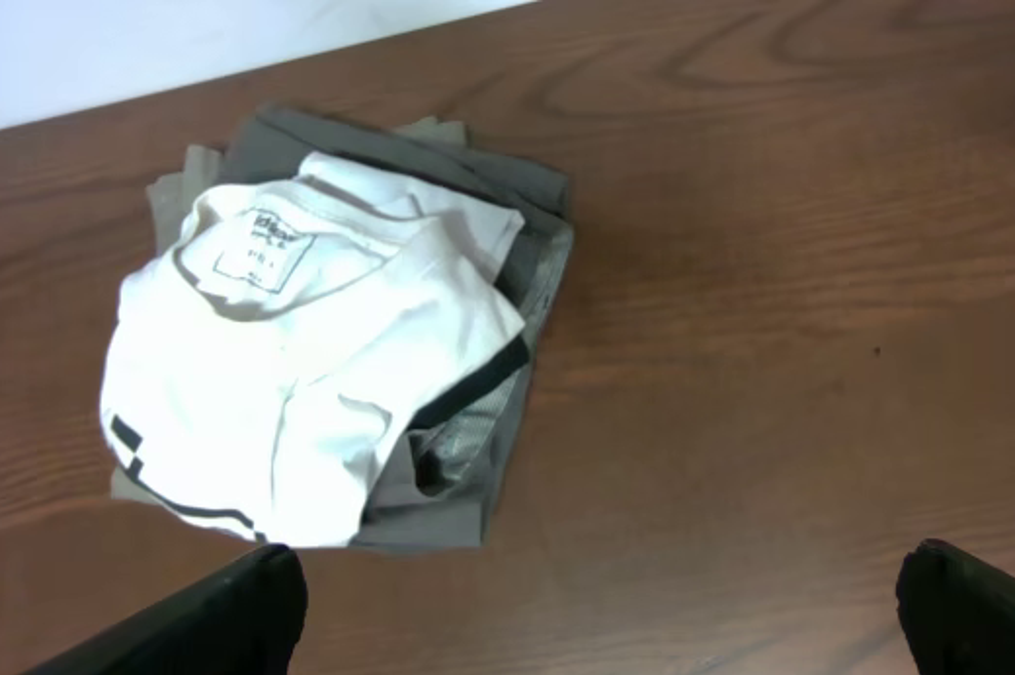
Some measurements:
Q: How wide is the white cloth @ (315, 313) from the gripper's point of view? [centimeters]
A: Around 22.7 cm, I'd say.
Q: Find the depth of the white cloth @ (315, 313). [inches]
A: Maybe 12.7 in.
